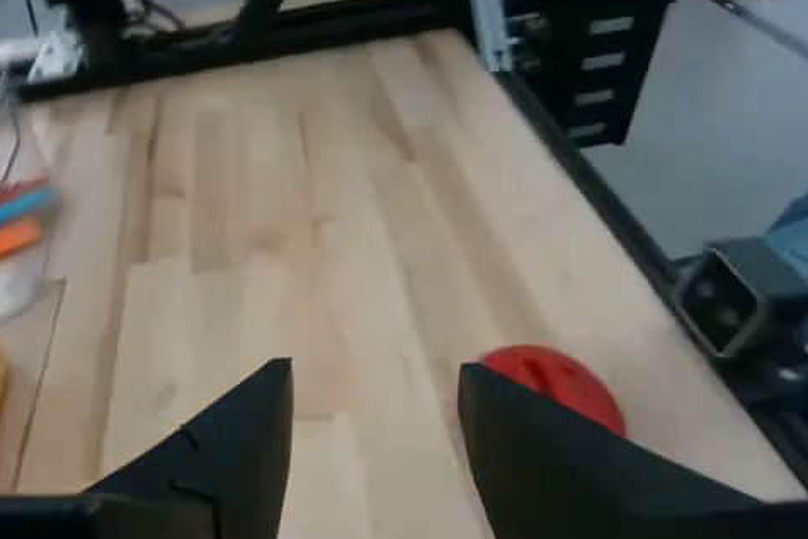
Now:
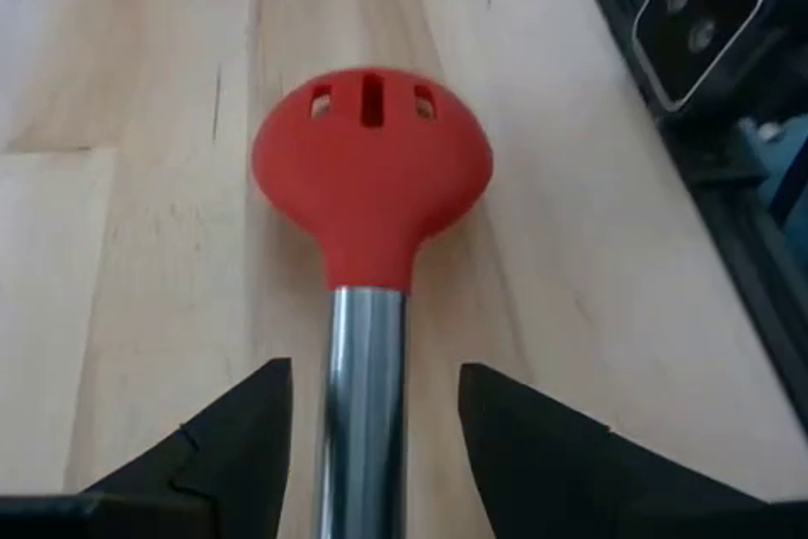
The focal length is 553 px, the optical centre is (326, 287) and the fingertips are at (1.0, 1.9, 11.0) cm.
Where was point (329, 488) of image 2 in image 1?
out of view
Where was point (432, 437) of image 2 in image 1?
out of view
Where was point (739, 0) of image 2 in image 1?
[747, 302]
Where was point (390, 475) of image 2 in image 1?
out of view
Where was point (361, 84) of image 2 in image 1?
[523, 364]
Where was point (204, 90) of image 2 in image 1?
[395, 365]
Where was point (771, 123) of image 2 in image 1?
[787, 368]
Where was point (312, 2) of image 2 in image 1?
[447, 289]
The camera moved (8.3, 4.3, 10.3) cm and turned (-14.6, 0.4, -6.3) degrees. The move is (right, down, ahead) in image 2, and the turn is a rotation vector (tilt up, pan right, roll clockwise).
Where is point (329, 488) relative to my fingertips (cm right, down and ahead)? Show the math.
Match in image 1: out of view, so can't triangulate
Estimated depth: about 10.8 cm
Right of the camera = (x - centre x) * depth / focal length = (329 - 326) * 10.8 / 553 = 0.1 cm
Down from the camera = (y - centre y) * depth / focal length = (488 - 287) * 10.8 / 553 = 3.9 cm
From the fingertips = (right, down, depth) - fingertips = (0.1, 3.9, 10.8) - (1.0, 1.9, 11.0) = (-0.9, 2.0, -0.2) cm
Would the fingertips close on that exact spot? no
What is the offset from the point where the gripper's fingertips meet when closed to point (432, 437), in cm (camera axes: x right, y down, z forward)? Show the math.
Match in image 1: out of view, so can't triangulate
Estimated depth: about 15.1 cm
Right of the camera = (x - centre x) * depth / focal length = (432 - 326) * 15.1 / 553 = 2.9 cm
Down from the camera = (y - centre y) * depth / focal length = (437 - 287) * 15.1 / 553 = 4.1 cm
From the fingertips = (right, down, depth) - fingertips = (2.9, 4.1, 15.1) - (1.0, 1.9, 11.0) = (1.9, 2.2, 4.1) cm
Would the fingertips close on that exact spot? no
